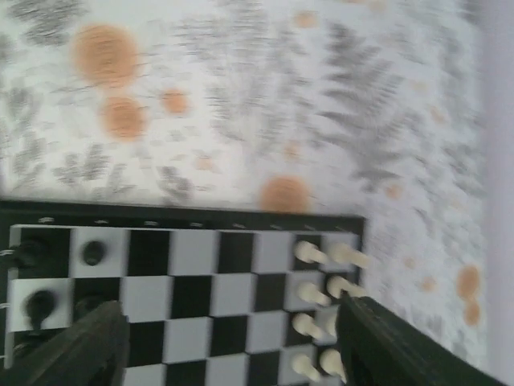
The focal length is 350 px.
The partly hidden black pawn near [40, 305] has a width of 1.5 centimetres.
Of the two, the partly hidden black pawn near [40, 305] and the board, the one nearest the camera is the partly hidden black pawn.
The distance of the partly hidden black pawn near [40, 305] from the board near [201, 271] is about 10.3 centimetres.
